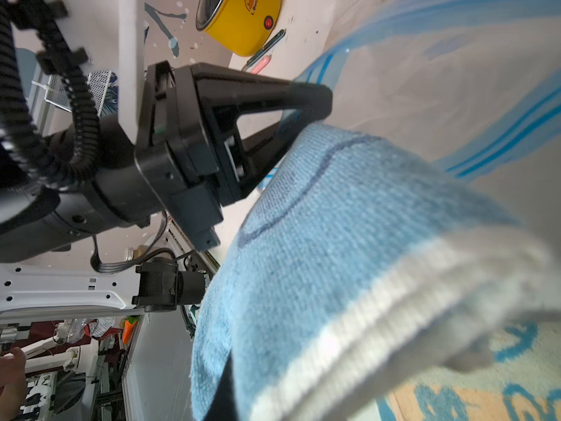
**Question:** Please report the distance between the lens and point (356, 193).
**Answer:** 0.07 m

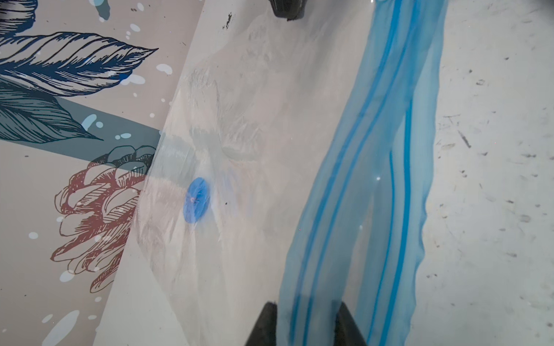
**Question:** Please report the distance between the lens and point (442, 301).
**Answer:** 0.12 m

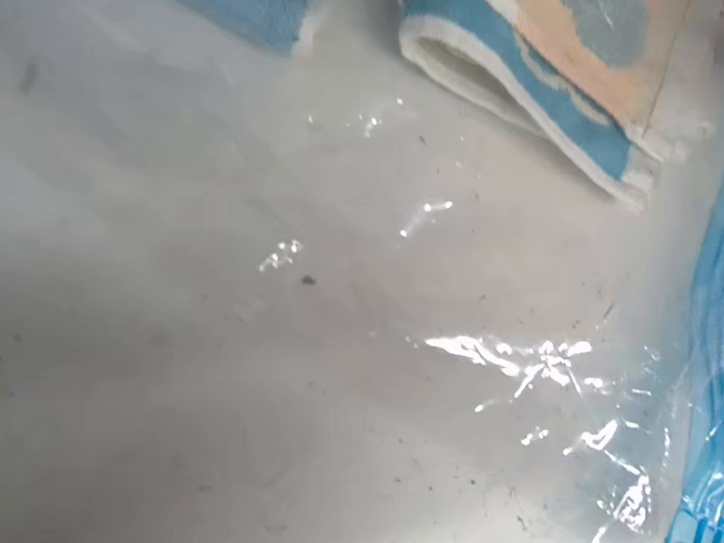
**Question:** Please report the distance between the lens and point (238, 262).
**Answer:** 0.18 m

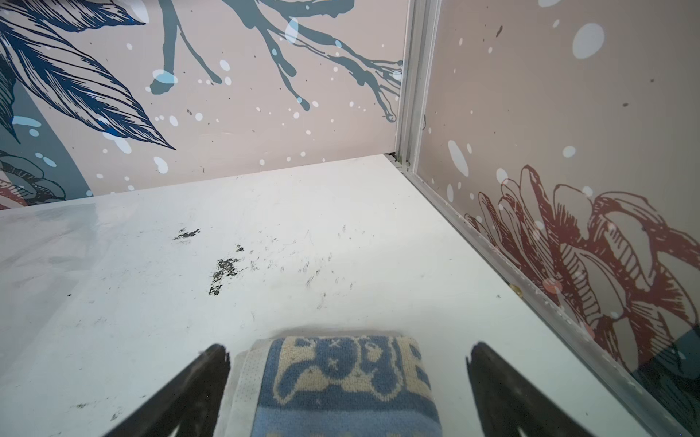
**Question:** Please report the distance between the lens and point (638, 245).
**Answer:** 0.20 m

